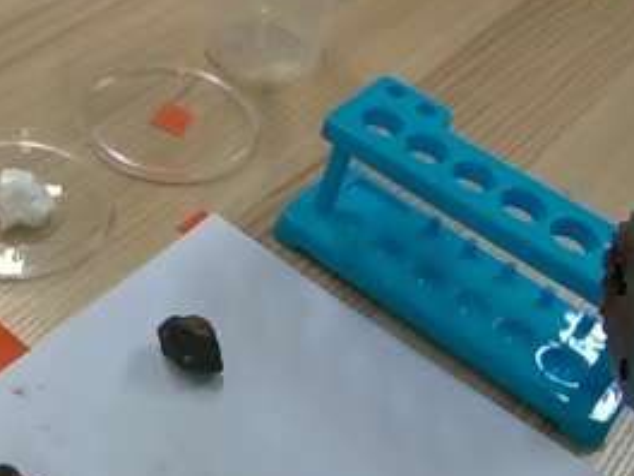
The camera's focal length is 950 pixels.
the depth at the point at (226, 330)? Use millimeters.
401
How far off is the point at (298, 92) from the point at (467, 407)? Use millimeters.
211
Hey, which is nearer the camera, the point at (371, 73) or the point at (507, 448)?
point at (507, 448)
